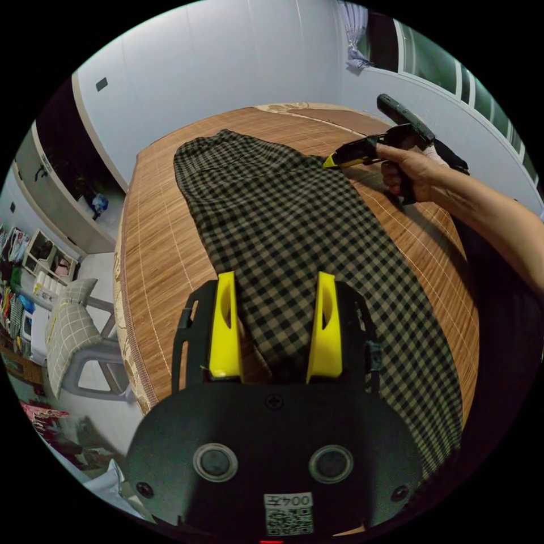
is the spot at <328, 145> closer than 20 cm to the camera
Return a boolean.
false

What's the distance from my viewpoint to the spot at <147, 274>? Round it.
Its depth is about 0.21 m.

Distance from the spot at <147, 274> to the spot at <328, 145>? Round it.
About 0.57 m apart.

